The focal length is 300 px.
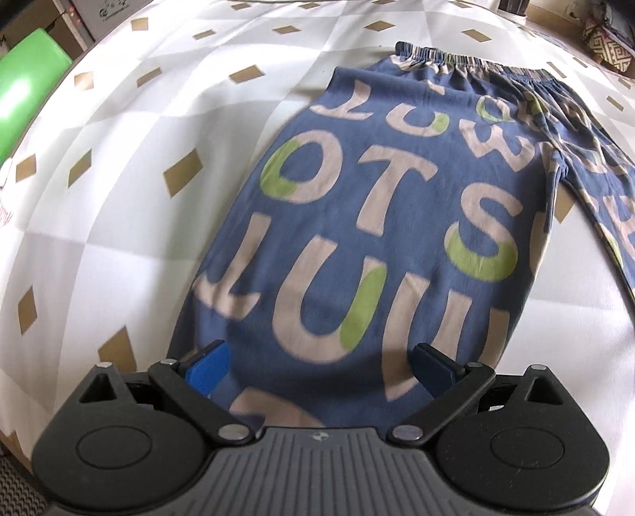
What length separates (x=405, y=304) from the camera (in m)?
0.164

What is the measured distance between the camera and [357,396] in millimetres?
149

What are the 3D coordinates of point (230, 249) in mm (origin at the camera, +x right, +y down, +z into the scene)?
(-61, -18, 198)

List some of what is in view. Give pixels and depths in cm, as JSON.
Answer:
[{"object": "gathered elastic waistband", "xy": [468, 64], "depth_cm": 27.4}, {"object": "trousers", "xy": [381, 222], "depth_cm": 18.3}, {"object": "bedsheet", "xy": [119, 191], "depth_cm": 25.2}]

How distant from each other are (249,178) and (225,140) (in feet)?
0.241

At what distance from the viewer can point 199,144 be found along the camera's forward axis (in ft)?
0.881

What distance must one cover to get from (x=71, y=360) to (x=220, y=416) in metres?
0.253

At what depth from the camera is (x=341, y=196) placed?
0.637 feet

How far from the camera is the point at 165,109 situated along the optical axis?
0.300m

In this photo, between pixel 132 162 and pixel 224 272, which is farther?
pixel 132 162

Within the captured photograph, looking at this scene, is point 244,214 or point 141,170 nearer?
point 244,214

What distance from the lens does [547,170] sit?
177mm

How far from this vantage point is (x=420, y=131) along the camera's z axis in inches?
8.24

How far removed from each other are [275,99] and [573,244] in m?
0.308

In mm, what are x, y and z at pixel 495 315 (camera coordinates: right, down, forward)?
(105, 24, 153)

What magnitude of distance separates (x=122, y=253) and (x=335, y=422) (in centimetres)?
23.1

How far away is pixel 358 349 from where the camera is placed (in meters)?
0.158

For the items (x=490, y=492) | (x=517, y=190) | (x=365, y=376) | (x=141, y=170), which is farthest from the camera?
(x=141, y=170)
